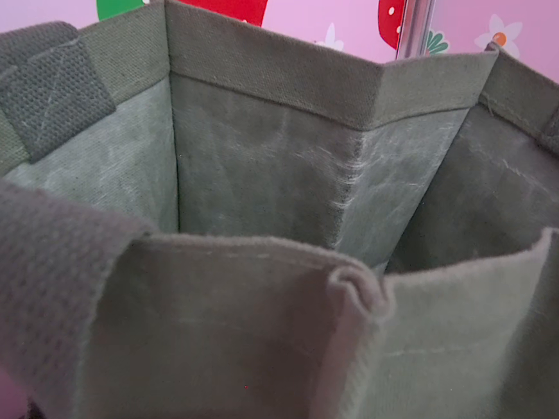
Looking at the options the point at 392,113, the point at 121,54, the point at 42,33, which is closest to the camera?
the point at 42,33

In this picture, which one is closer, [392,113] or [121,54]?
[121,54]

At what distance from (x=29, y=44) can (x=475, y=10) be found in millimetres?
605

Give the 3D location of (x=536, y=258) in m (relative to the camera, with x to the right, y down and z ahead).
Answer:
(0.055, 0.010, 0.086)

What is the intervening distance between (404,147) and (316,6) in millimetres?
309

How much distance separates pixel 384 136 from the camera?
190mm

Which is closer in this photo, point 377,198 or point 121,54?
point 121,54

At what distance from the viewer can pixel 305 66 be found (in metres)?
0.179

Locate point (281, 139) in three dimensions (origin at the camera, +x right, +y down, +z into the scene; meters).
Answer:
(0.002, -0.030, 0.195)

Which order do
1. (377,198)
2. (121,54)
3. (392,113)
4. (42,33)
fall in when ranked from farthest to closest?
1. (377,198)
2. (392,113)
3. (121,54)
4. (42,33)

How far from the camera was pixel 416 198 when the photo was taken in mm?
238

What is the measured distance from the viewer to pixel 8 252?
2.83 inches

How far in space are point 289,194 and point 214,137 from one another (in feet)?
0.142

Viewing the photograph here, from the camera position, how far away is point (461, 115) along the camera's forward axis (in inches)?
8.46

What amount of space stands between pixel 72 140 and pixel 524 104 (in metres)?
0.193

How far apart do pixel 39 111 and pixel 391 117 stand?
5.21 inches

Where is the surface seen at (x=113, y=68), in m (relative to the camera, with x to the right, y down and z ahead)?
(-0.058, -0.047, 0.160)

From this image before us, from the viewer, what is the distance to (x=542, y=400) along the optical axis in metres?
0.100

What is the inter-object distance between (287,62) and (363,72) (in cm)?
3.2

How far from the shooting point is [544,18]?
527 millimetres

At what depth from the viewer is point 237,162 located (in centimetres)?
21.0

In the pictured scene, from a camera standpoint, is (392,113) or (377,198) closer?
(392,113)

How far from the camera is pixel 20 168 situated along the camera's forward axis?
13.0 cm
